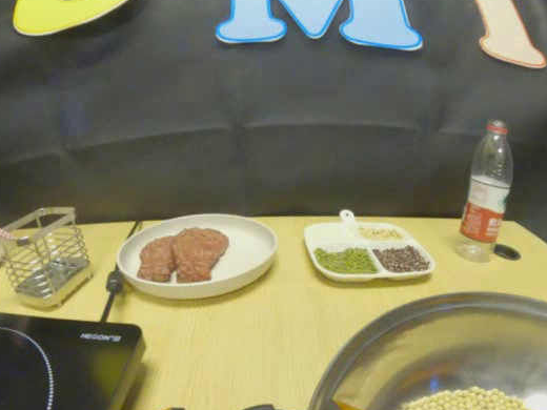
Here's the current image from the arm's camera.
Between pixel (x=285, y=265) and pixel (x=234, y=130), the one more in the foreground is pixel (x=285, y=265).
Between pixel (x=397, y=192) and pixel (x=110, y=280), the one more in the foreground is pixel (x=110, y=280).
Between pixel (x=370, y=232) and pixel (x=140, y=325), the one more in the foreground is pixel (x=140, y=325).
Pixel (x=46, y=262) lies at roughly 0.366 meters from the camera.
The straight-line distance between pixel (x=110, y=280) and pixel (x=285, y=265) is 0.224 meters.
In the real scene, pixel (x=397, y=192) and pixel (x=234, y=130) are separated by 0.321 meters, point to point.
